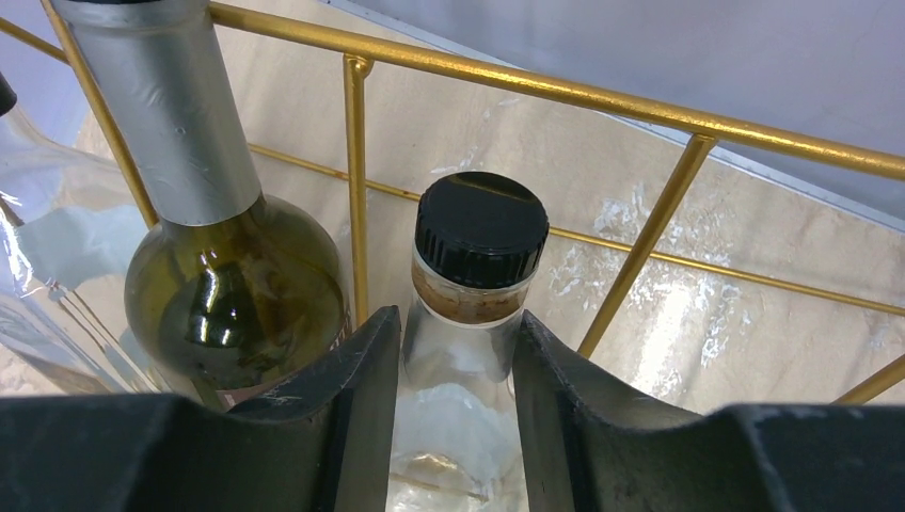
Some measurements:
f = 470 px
- open gripper how much for the black cap at pixel column 481, row 228?
- 2.6 cm
- Say the depth of the rack at pixel column 366, row 50.
- 10.9 cm
- distance from the wine bottle at pixel column 237, row 312 to the black cap at pixel column 481, row 228?
- 9.3 cm
